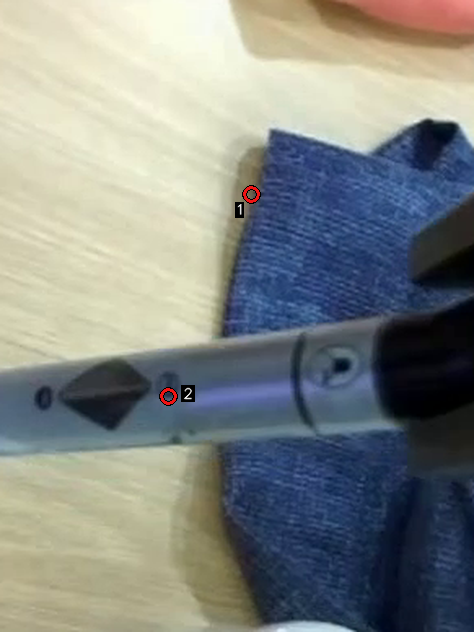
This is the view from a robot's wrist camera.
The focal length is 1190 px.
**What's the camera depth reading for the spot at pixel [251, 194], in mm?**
Along the camera's viewing axis, the spot at pixel [251, 194] is 501 mm out.

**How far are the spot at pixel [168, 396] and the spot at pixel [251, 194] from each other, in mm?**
The 3D distance between the spot at pixel [168, 396] and the spot at pixel [251, 194] comes to 315 mm.

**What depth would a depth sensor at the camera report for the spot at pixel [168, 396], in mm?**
From where the picture was taken, the spot at pixel [168, 396] is about 192 mm away.

